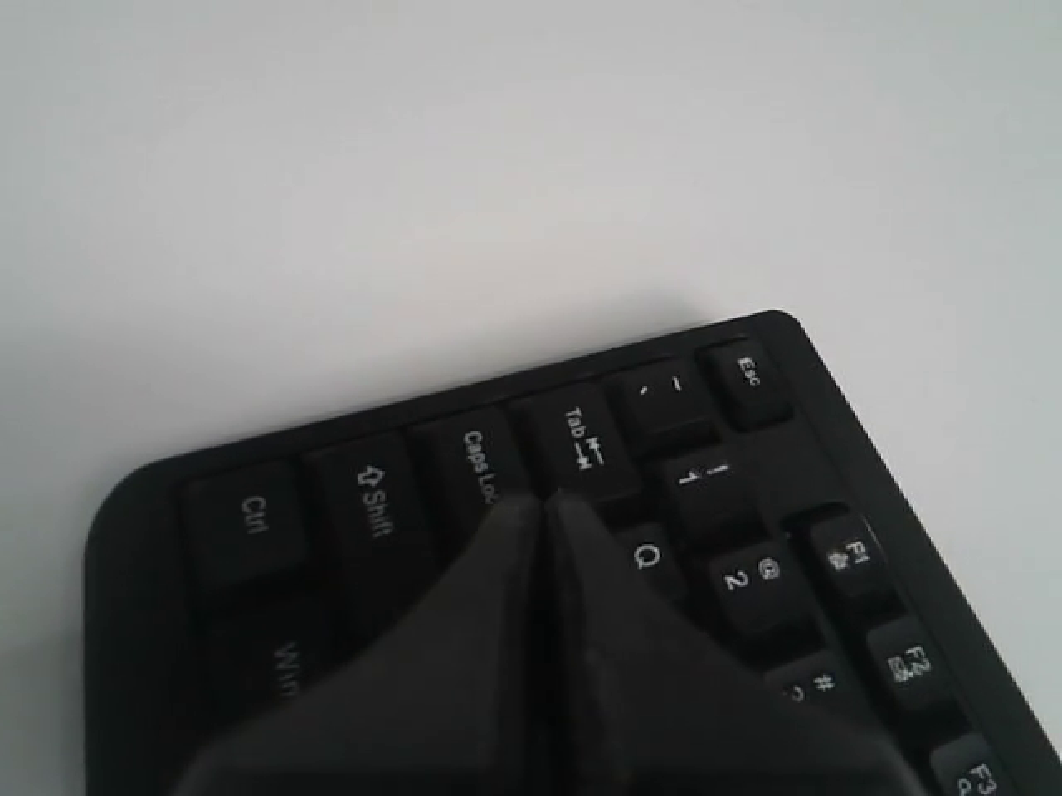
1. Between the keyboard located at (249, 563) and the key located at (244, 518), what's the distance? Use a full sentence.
As the crow flies, the keyboard located at (249, 563) to the key located at (244, 518) is 0.8 centimetres.
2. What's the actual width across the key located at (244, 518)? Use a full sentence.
The true width of the key located at (244, 518) is 1.7 centimetres.
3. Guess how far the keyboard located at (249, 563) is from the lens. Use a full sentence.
From the lens, the keyboard located at (249, 563) is about 12.7 centimetres away.
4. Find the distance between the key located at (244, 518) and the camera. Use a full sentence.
The key located at (244, 518) lies at roughly 13.0 centimetres from the camera.
